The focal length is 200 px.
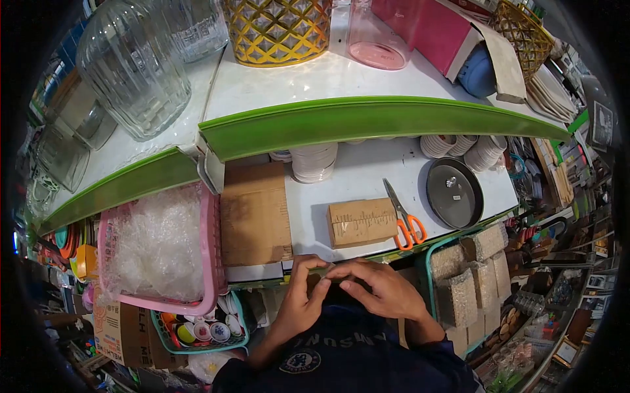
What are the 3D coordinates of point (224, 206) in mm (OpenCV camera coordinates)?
(-222, 29, 433)

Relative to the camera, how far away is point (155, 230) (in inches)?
14.61

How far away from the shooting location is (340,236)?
1.208 ft

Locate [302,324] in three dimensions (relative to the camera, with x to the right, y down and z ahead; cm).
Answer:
(-2.6, 19.1, 25.2)

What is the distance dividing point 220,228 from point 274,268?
0.153m

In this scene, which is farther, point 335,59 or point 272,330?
point 272,330

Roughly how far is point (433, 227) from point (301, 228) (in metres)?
0.340

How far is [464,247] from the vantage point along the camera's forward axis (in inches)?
19.47

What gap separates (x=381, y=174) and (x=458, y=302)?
0.410 metres

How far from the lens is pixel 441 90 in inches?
5.75

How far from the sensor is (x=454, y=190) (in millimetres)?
497

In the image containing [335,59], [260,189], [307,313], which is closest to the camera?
[335,59]

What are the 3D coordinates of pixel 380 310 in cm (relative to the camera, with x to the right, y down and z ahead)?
(8.0, 15.4, 22.7)

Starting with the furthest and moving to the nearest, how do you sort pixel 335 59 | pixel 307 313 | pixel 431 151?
pixel 431 151 > pixel 307 313 > pixel 335 59

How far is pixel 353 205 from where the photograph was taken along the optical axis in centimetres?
38.7

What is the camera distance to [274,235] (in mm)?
415

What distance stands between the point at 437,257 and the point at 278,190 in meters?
0.487

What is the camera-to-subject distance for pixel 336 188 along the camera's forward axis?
1.635 ft

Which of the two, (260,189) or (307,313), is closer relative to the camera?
(307,313)

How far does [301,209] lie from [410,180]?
302 mm

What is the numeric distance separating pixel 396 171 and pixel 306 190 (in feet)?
0.815

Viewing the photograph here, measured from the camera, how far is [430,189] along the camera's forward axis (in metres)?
0.501

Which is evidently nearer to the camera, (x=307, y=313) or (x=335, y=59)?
(x=335, y=59)
